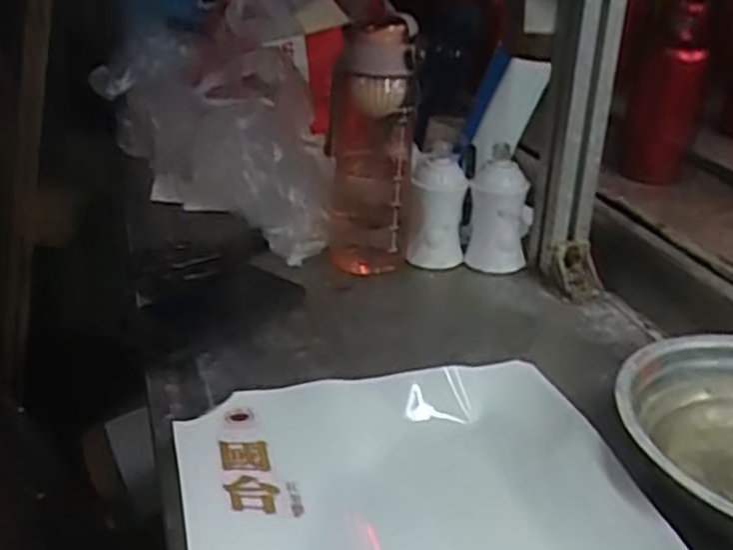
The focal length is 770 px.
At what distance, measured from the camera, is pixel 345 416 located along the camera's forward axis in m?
0.521

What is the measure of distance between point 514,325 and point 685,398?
16.2cm

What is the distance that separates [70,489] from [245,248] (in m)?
0.287

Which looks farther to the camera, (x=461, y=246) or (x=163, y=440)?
(x=461, y=246)

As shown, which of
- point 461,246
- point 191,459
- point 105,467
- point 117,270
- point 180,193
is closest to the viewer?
point 191,459

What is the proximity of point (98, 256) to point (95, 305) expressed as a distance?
0.086 metres

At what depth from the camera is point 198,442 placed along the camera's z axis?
0.484m

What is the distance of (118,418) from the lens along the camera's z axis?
1.324m

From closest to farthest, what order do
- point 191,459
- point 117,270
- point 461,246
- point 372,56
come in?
point 191,459 → point 372,56 → point 461,246 → point 117,270

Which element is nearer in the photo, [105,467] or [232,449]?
[232,449]

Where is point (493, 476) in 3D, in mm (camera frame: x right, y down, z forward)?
(81, 128, 490)

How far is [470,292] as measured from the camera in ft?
2.392

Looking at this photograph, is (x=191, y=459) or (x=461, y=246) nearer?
(x=191, y=459)

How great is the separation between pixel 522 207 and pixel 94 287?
24.91 inches

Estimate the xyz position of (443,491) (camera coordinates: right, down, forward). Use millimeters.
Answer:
(49, 136, 484)

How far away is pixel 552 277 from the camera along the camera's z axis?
73.5 centimetres

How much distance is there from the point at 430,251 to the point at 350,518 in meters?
0.349

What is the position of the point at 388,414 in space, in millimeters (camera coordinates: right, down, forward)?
(15, 95, 527)

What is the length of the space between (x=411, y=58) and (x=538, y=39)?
0.125 m

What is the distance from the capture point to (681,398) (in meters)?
0.547

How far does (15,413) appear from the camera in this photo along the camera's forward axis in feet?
2.665

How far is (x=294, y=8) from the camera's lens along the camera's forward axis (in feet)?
3.660

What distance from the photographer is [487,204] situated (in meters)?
0.743
